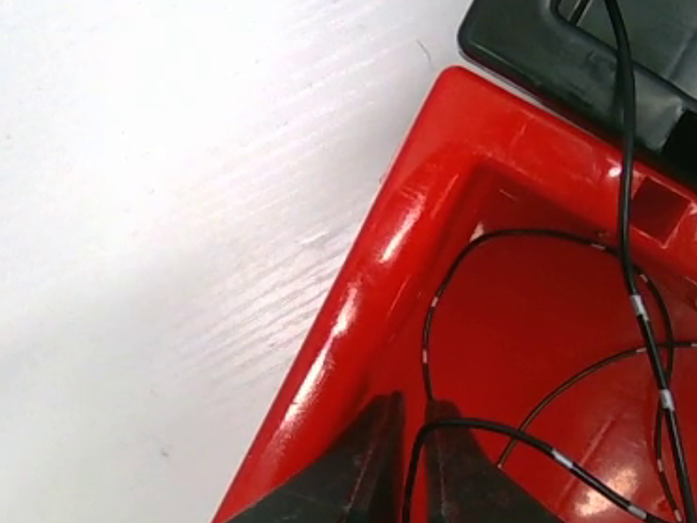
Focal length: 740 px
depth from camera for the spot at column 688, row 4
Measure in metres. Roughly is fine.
0.16 m

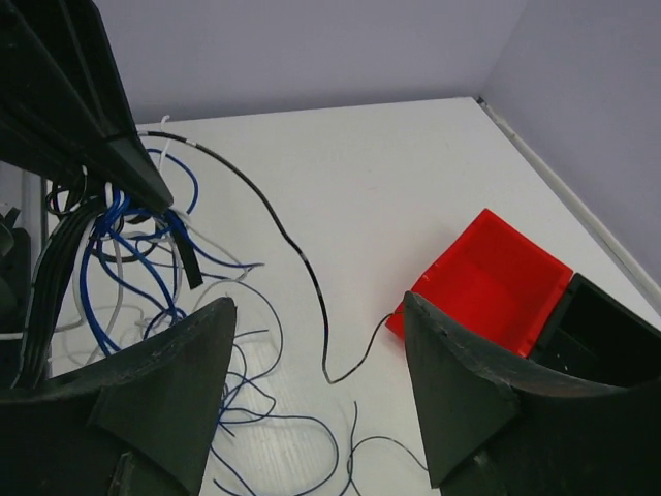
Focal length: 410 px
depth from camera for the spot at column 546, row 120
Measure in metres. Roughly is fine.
0.68 m

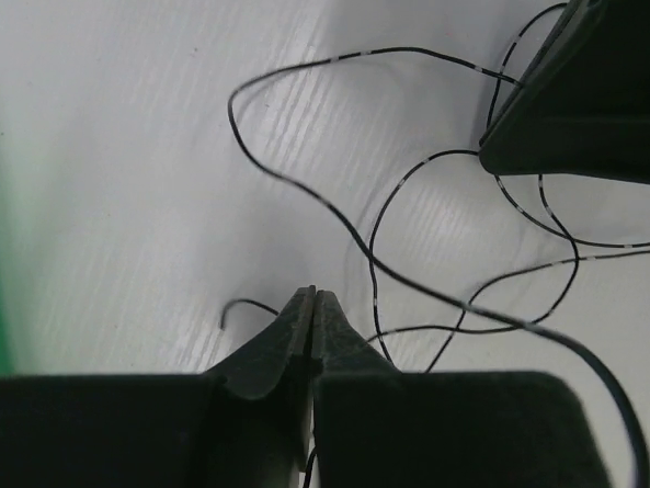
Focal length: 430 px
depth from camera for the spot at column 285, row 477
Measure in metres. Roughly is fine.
0.07 m

